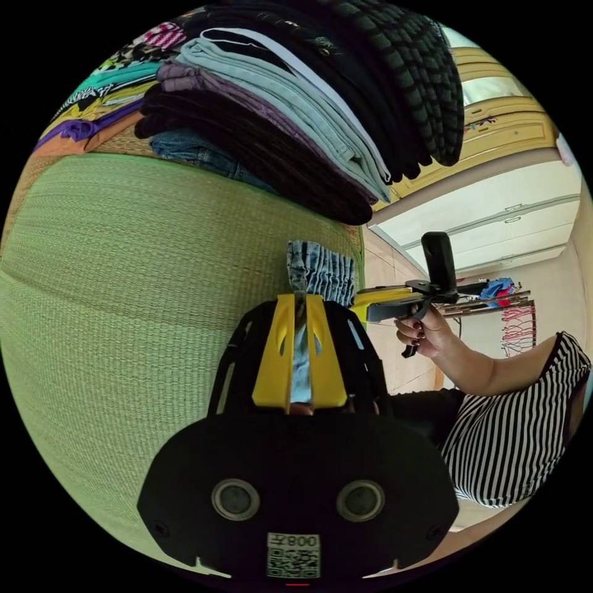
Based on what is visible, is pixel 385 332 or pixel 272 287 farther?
pixel 385 332

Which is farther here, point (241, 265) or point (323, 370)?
point (241, 265)

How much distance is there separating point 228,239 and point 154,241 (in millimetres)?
94

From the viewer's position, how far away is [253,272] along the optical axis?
8.71 inches

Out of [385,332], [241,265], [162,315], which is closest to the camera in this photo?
[162,315]

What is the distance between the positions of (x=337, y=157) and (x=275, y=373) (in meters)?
0.291

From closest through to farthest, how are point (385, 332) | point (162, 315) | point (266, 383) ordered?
1. point (266, 383)
2. point (162, 315)
3. point (385, 332)

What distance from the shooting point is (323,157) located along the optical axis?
19.9cm

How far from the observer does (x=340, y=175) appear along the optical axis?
8.95 inches

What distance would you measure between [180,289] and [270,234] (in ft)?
0.474

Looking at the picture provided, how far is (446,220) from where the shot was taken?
1.174 m

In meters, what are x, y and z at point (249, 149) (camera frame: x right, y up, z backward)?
(-0.066, 0.196, -0.167)

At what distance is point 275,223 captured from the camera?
0.248 m

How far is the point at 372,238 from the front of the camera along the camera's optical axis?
1.578m

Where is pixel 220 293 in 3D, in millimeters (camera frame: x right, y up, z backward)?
(-94, 11, -194)

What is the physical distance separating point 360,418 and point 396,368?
6.196 ft

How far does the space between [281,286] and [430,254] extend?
220mm

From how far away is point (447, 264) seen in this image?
187mm

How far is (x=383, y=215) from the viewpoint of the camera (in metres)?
1.324

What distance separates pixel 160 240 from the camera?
157 mm

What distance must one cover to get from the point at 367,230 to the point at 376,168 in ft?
4.885

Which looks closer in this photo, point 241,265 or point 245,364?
point 245,364

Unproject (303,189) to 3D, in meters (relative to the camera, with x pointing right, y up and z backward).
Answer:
(0.005, 0.173, -0.237)
